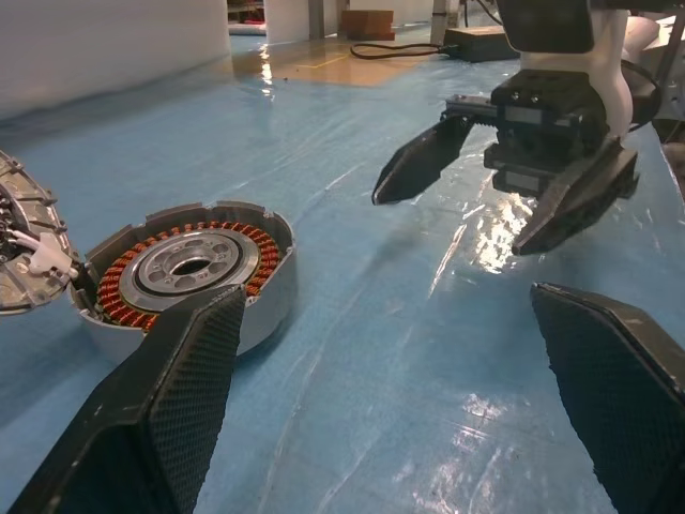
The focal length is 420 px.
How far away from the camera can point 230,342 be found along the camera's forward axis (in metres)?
0.093

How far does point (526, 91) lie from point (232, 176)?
9.44 inches

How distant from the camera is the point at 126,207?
31.6 cm

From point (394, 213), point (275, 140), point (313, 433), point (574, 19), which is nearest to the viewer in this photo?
point (313, 433)

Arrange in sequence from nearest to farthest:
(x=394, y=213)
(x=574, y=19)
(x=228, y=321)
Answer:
(x=228, y=321), (x=574, y=19), (x=394, y=213)

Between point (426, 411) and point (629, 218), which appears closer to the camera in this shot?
point (426, 411)

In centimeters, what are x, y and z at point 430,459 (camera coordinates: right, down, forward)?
(3.0, 6.7, 14.2)

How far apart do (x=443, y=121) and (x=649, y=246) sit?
14.8 centimetres

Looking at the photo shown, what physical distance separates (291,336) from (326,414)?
0.046 metres

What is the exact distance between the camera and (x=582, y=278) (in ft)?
0.739

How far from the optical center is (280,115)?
20.17 inches

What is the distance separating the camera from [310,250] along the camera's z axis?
0.258m

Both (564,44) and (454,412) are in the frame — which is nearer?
(454,412)

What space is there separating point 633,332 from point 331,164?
1.059 feet

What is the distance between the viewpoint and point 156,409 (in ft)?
0.199

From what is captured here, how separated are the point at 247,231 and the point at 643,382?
0.178 m

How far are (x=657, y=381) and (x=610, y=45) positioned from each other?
0.186 metres

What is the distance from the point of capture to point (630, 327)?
0.071 m

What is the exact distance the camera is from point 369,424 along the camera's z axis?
6.08 inches

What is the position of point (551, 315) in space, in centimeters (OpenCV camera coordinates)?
(4.6, 1.2, 9.3)

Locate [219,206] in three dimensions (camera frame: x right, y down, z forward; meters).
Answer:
(-0.064, -0.029, 0.221)

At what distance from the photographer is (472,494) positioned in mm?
132

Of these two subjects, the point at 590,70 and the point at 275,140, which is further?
the point at 275,140
